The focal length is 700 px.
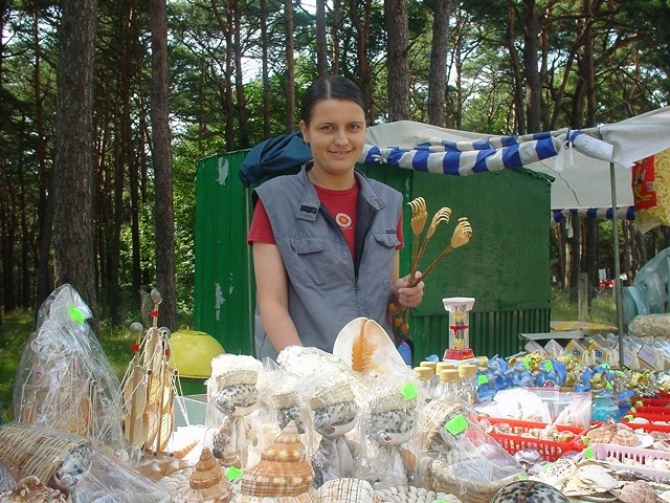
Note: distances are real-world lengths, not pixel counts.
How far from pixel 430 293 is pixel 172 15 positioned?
1617cm

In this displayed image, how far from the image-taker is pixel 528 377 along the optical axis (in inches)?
113

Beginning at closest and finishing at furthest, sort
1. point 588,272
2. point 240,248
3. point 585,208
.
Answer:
1. point 240,248
2. point 585,208
3. point 588,272

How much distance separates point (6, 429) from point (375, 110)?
21386mm

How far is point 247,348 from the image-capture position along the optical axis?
6.23m

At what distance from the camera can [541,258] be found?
7.65 meters

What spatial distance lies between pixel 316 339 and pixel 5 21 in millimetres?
13280

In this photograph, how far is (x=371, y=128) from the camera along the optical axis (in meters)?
5.84

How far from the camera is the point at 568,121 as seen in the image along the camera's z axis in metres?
20.0

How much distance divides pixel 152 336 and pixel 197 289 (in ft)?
17.2

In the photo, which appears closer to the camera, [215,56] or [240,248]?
[240,248]

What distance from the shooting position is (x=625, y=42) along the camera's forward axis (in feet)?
53.3

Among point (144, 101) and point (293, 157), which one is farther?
point (144, 101)

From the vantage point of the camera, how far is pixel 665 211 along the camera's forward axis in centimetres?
550

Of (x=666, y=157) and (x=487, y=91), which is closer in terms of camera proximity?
(x=666, y=157)

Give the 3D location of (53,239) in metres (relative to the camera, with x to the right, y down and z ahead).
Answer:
(-2.95, -0.13, 7.38)

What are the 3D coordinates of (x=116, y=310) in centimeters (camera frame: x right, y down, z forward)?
(-512, 139, 1648)

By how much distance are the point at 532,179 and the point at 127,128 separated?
43.1 ft

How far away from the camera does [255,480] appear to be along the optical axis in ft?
3.74

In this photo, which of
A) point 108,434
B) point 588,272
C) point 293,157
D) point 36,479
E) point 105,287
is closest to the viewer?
point 36,479

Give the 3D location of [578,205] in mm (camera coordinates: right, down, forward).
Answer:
(3144, -588, 9078)

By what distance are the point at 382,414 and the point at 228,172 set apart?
529 centimetres

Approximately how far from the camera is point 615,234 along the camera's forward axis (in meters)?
4.81
